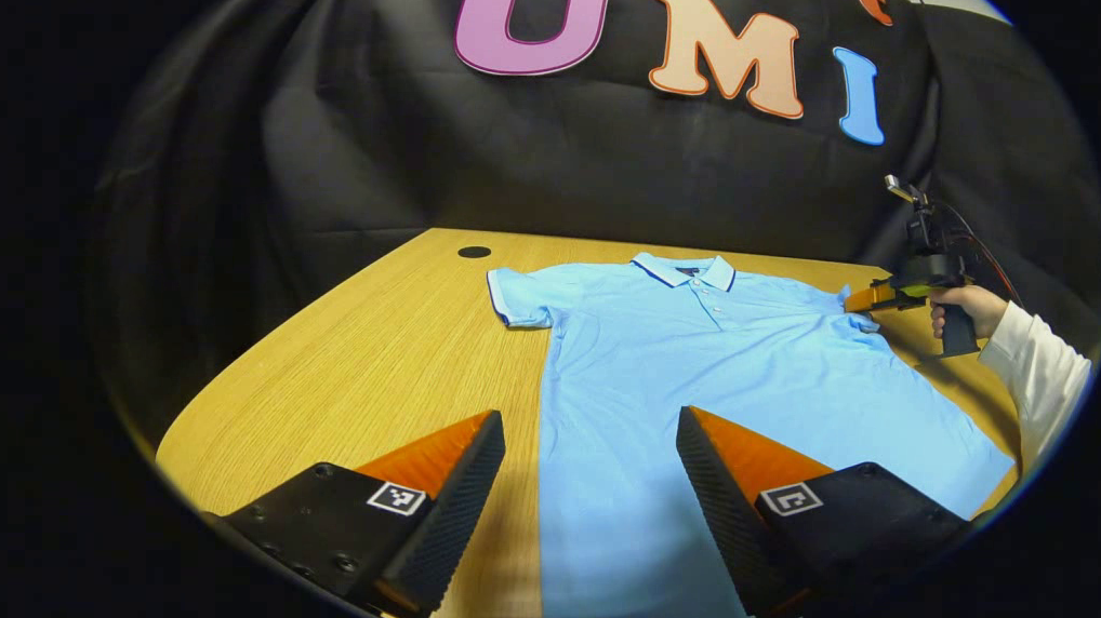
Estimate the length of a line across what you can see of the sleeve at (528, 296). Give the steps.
Real span ≈ 10.3 cm
Opposite edges: (491, 298), (580, 295)
Apparent span = √((580 − 491)² + (298 − 295)²) = 89 px
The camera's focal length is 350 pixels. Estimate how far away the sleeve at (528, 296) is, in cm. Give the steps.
Distance = focal length × real span ÷ apparent span = 350 × 10.3 ÷ 89 = 40.5 cm
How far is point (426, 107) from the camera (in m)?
0.503
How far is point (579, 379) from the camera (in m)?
0.261
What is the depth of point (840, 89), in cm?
50.5
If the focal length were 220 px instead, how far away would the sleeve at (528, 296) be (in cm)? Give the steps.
Distance = focal length × real span ÷ apparent span = 220 × 10.3 ÷ 89 = 25.5 cm
